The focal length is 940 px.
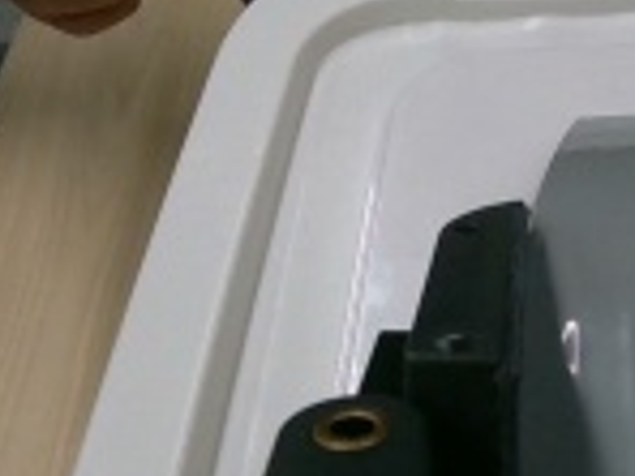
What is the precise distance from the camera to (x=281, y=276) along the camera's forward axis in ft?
0.494

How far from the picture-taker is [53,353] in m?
0.386

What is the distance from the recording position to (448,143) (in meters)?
0.161

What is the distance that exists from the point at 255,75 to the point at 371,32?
25mm

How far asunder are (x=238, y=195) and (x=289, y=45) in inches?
1.48

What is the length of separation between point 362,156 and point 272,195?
0.66 inches

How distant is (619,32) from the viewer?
0.558ft

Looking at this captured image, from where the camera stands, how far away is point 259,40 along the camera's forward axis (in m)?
0.184

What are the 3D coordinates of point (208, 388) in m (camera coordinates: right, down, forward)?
(-0.013, 0.020, 0.129)

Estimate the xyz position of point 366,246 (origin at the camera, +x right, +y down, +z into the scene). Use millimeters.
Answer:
(8, 1, 145)

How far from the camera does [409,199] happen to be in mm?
152

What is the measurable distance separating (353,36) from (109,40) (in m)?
0.344

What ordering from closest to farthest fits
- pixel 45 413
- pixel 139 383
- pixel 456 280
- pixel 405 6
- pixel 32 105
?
pixel 456 280, pixel 139 383, pixel 405 6, pixel 45 413, pixel 32 105

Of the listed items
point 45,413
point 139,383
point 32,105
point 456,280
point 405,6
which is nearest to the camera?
point 456,280

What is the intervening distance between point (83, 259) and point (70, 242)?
1.3 centimetres

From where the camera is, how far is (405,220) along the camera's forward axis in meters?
0.147

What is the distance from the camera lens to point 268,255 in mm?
157

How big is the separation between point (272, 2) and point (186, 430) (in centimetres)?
9.9

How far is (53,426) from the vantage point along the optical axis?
0.365 meters

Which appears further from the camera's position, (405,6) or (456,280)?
(405,6)

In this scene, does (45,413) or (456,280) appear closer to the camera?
(456,280)

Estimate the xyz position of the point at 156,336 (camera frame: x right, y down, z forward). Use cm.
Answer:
(-2.1, 1.3, 13.7)
